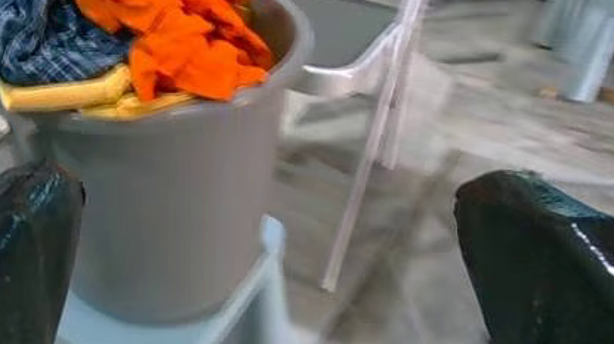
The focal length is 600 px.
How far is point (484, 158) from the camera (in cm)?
146.9
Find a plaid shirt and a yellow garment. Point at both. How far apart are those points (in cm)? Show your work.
Plaid shirt: pixel (34, 37), depth ≈ 50.8 cm
Yellow garment: pixel (56, 96), depth ≈ 45.7 cm
Gap in the image plane ≈ 6.6 cm
Depth gap = 50.8 − 45.7 = 5.1 cm
Straight-line distance = √(gap in the image plane² + depth gap²) = √(6.6² + 5.1²) = 8.3 cm
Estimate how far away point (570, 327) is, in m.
0.071
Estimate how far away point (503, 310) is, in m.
0.087
